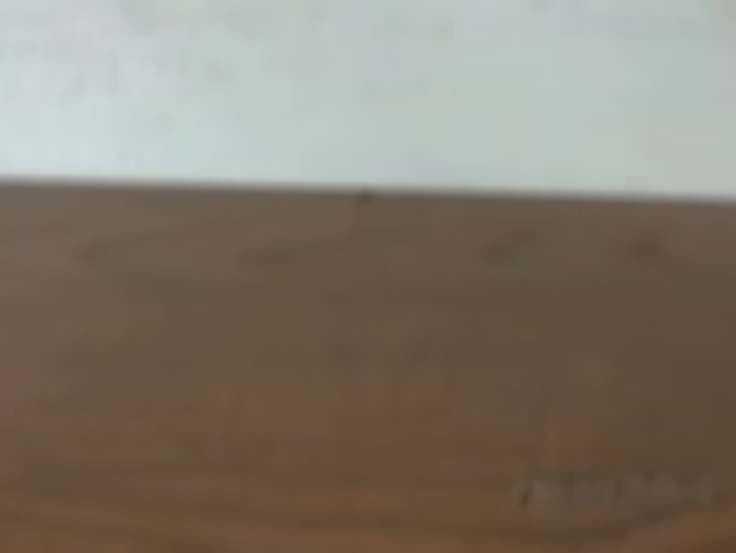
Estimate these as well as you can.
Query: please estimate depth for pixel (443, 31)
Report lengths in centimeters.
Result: 56.9
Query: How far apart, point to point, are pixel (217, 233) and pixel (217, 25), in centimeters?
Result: 13.3
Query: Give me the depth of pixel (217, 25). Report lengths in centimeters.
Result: 59.0
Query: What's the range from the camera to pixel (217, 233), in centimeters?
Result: 57.1
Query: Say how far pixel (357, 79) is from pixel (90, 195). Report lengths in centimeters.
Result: 19.4
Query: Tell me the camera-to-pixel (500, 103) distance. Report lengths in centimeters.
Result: 58.5
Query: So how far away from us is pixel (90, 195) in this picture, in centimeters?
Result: 62.8
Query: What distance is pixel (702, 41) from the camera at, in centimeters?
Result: 54.6
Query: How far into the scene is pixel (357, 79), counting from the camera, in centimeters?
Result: 59.2
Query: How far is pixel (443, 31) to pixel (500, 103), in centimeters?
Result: 5.9
